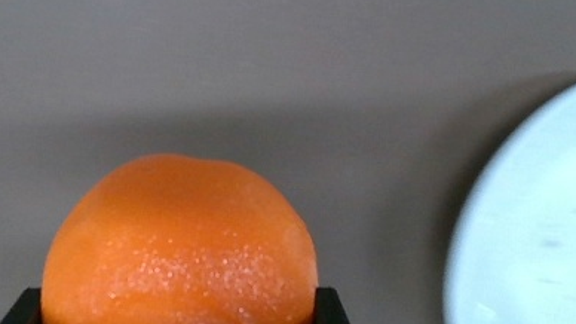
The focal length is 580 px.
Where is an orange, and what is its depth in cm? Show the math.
Pixel: (178, 277)
Opposite edges: (42, 299), (312, 299)
Apparent size = 312 - 42 = 270 px
Physical size ≈ 6.6 cm
Depth = focal length × physical size / apparent size = 580 × 6.6 / 270 = 14.2 cm
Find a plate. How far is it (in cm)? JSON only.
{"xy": [564, 274], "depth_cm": 32.3}
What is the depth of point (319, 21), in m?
0.29
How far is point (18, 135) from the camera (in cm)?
28.1
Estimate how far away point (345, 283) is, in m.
0.31
